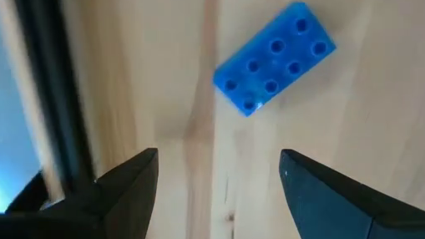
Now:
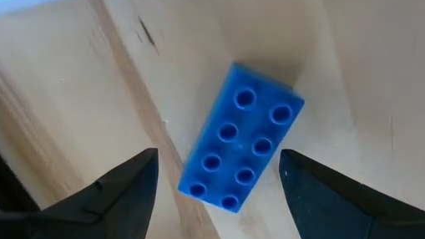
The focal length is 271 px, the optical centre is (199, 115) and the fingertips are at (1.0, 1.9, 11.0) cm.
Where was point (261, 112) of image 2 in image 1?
[307, 41]
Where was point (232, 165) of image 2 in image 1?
[266, 74]
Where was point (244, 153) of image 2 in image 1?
[280, 68]
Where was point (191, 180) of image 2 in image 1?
[230, 76]
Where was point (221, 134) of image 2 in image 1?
[272, 45]
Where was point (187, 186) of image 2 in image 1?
[224, 79]
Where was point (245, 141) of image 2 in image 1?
[285, 58]
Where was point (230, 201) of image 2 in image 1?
[249, 104]
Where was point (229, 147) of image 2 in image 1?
[271, 59]
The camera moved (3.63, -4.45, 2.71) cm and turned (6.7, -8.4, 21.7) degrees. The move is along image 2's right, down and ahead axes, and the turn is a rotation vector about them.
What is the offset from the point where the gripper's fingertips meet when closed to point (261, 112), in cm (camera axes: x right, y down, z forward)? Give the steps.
Match in image 1: (307, 41)
Lens distortion: small
Without the rotation = (307, 41) rotated by (-6.7, 8.4, -21.7) degrees = (319, 27)
Parallax in y = 27 - 112 = -85 px
Pixels from centre = 27 - 115 = -88 px
Depth = (focal length * move down - pixels from centre * move ahead) / parallax = (271 * (-4.45) - (-88) * 2.71) / (-85) = (-1205.95 - (-238.48)) / (-85) = -967.47 / (-85) = 11.4 cm
Right of the camera = (x - centre x) * depth / focal length = (261 - 199) * 11.4 / 271 = 2.6 cm
Down from the camera = (y - centre y) * depth / focal length = (112 - 115) * 11.4 / 271 = -0.1 cm
Offset = (right, down, depth) - fingertips = (2.6, -0.1, 11.4) - (1.0, 1.9, 11.0) = (1.6, -2.0, 0.4) cm
Between the fingers? maybe
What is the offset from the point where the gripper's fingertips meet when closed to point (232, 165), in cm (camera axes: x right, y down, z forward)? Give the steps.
Match in image 1: (266, 74)
Lens distortion: small
Without the rotation = (266, 74) rotated by (-6.7, 8.4, -21.7) degrees = (293, 74)
Parallax in y = 74 - 165 = -91 px
Pixels from centre = 74 - 115 = -41 px
Depth = (focal length * move down - pixels from centre * move ahead) / parallax = (271 * (-4.45) - (-41) * 2.71) / (-91) = (-1205.95 - (-111.11)) / (-91) = -1094.84 / (-91) = 12.0 cm
Right of the camera = (x - centre x) * depth / focal length = (232 - 199) * 12.0 / 271 = 1.5 cm
Down from the camera = (y - centre y) * depth / focal length = (165 - 115) * 12.0 / 271 = 2.2 cm
Offset = (right, down, depth) - fingertips = (1.5, 2.2, 12.0) - (1.0, 1.9, 11.0) = (0.5, 0.3, 1.0) cm
Between the fingers? maybe
